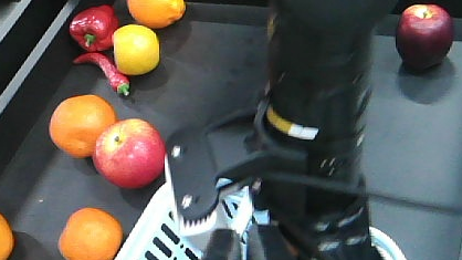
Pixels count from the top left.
> Would a ruler show the red pepper at (92, 28) as wider than 20 cm?
No.
> distance from camera to the red pepper at (92, 28)?
Along the camera's viewing axis, the red pepper at (92, 28) is 94 cm out.
